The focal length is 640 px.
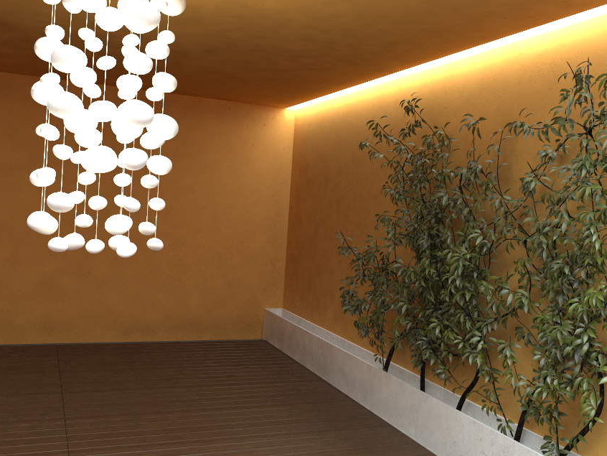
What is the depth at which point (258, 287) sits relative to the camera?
8210 millimetres

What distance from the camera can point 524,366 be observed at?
4.22m

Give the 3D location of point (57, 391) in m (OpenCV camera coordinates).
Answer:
(-2.14, 1.42, 5.52)

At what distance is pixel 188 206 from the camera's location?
25.6 ft

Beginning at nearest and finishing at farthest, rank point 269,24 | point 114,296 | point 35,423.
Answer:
point 269,24 < point 35,423 < point 114,296

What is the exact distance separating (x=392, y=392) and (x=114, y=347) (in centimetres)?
348

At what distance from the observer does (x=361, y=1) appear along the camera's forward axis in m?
3.80

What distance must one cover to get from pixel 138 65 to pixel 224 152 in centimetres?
536

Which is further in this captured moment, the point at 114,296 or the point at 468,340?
the point at 114,296

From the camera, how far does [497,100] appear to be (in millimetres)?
4587

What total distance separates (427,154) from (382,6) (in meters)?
1.78

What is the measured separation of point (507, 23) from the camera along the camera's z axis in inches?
159

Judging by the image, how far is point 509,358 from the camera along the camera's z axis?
3915mm

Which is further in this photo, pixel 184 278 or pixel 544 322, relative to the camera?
pixel 184 278

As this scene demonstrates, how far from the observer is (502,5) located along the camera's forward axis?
3705mm

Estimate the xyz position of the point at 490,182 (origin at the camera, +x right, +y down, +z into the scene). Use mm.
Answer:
(1211, -298, 4125)

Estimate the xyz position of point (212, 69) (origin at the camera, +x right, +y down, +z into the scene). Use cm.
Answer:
(-87, -151, 605)

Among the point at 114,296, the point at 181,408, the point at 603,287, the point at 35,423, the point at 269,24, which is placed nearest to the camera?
the point at 603,287

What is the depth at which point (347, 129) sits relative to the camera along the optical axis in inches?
269

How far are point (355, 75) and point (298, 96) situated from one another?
4.75ft

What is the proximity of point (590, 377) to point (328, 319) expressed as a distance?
147 inches

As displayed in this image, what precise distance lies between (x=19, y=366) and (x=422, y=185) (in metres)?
4.28

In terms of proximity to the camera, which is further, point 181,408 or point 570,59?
point 181,408
